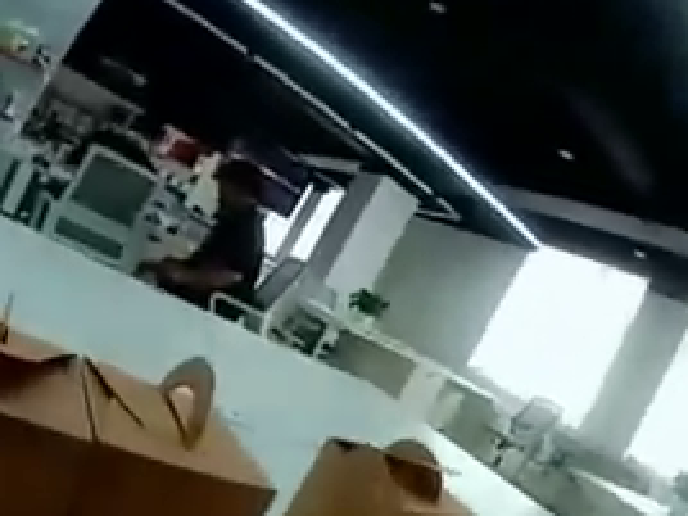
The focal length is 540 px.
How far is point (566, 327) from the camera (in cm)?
502.0
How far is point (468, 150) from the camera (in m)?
4.690
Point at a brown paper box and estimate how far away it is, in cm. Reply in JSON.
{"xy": [370, 512], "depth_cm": 35.3}
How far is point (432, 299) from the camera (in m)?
5.813
